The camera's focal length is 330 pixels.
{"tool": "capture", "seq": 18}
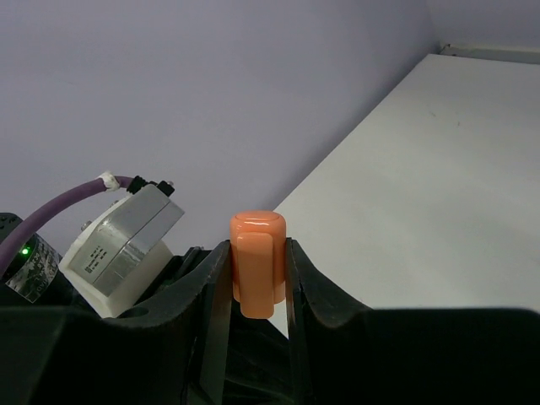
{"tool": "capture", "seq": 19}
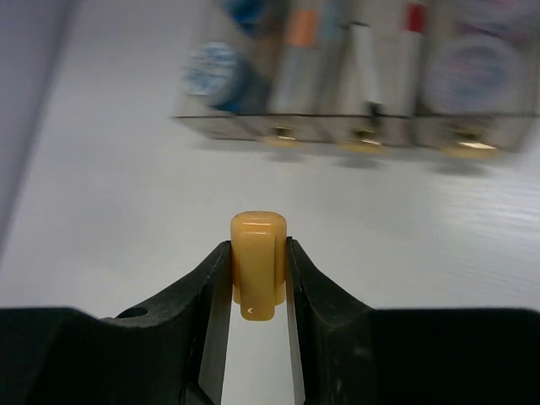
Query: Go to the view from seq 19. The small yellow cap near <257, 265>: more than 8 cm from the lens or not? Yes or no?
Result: yes
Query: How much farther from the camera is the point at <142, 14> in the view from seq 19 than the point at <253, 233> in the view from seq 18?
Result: 39.5 cm
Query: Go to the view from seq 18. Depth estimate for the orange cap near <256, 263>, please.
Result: 13.3 cm
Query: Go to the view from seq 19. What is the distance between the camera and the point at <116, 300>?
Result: 43.2 cm
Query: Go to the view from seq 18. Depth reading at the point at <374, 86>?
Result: 66.0 cm
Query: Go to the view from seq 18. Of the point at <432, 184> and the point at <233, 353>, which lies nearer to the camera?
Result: the point at <233, 353>
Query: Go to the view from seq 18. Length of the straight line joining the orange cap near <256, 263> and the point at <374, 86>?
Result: 62.4 cm
